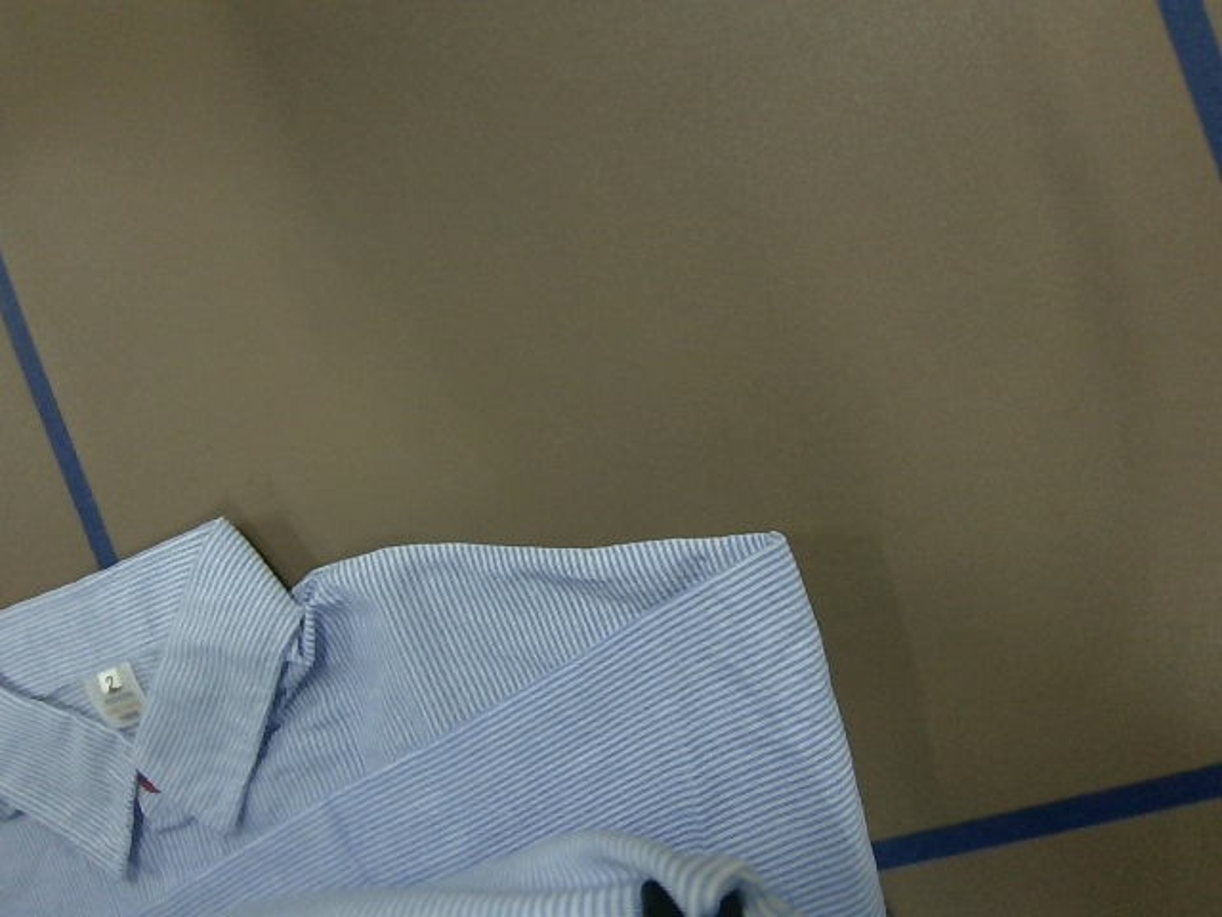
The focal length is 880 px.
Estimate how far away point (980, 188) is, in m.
0.25
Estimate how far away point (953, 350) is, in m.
0.26
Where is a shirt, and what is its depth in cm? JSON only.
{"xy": [392, 721], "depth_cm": 30.8}
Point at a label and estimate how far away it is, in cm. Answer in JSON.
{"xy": [117, 696], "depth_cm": 34.4}
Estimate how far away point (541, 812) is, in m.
0.30
